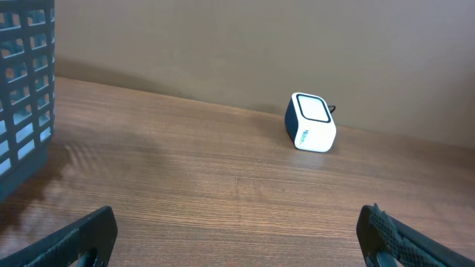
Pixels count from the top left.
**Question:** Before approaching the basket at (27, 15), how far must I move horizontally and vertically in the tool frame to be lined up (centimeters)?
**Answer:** Left by 19 centimeters / up by 7 centimeters

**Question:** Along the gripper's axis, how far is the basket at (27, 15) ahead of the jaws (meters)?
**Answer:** 0.17 meters

